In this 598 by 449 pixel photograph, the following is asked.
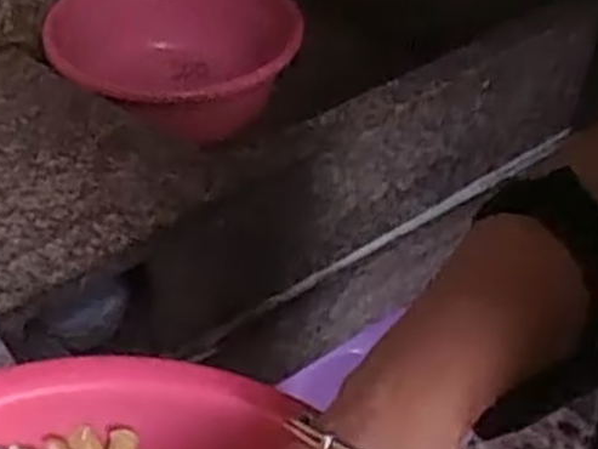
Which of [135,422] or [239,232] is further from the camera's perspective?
[239,232]

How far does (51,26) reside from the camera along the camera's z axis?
126.0cm

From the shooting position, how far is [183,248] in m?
0.89

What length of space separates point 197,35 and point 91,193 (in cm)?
53.1

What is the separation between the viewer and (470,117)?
3.531 feet

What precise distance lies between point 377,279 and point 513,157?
269mm

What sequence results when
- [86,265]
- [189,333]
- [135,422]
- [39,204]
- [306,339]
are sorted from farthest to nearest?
1. [306,339]
2. [189,333]
3. [39,204]
4. [86,265]
5. [135,422]

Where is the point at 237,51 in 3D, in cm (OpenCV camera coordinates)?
(-9.2, -25.9, 131.8)

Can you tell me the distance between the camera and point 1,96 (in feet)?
3.48

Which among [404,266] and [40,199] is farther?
[404,266]

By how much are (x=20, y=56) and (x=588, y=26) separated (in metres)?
0.73

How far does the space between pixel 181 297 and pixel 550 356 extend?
636 millimetres

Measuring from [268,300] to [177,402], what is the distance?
2.211 feet

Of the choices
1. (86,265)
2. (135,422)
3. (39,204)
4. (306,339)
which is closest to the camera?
(135,422)

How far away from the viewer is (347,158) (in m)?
0.96

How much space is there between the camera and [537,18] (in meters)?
1.09

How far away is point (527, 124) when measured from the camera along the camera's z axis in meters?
1.21

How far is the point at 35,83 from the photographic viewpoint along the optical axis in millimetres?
1077

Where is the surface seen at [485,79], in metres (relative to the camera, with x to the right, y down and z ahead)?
(0.213, -0.169, 1.065)

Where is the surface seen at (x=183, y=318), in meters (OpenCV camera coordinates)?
(-0.126, 0.103, 0.973)

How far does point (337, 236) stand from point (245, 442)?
2.303 feet

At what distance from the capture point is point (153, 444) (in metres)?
0.35
